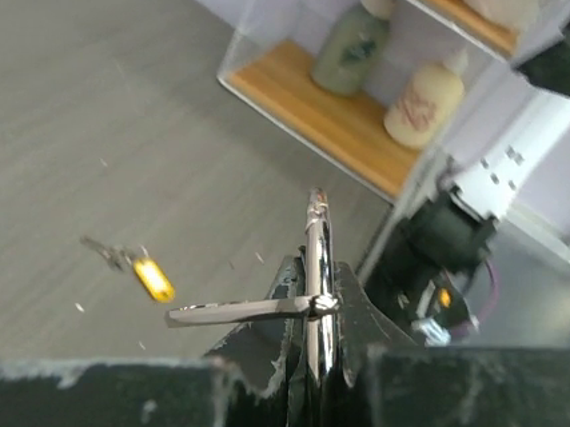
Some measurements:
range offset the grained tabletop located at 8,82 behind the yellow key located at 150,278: 0.09 m
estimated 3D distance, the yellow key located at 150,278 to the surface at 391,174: 0.38 m
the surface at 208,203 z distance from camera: 0.59 m
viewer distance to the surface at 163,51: 0.73 m
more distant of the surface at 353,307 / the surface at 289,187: the surface at 289,187
